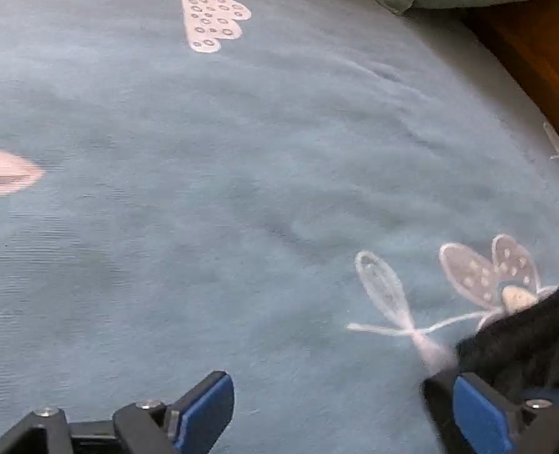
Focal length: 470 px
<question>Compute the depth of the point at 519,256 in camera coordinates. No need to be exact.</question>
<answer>I'd estimate 14 inches.</answer>
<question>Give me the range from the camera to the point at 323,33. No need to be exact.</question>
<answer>Maybe 18 inches.</answer>
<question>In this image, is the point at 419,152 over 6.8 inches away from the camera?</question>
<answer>Yes</answer>
